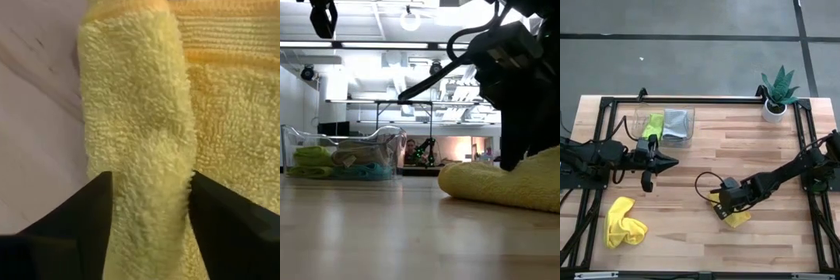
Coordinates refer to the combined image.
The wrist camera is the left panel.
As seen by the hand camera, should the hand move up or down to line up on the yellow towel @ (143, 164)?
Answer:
Up
